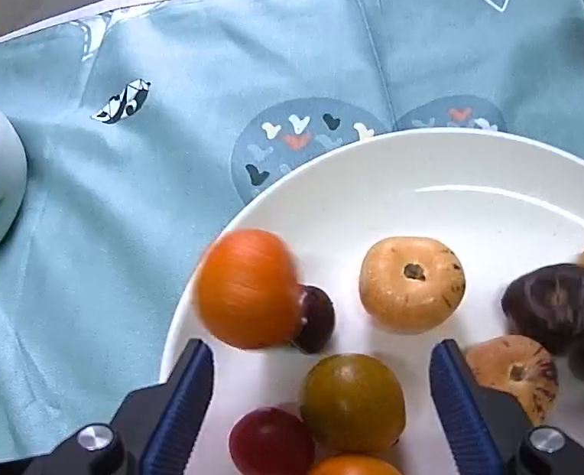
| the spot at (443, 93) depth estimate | 28.4 centimeters |
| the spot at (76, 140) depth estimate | 30.2 centimeters |
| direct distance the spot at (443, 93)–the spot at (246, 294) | 20.2 centimeters |
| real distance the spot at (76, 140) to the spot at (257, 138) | 13.2 centimeters |
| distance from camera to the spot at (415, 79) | 29.4 centimeters |
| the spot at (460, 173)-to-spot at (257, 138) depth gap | 5.6 centimeters |
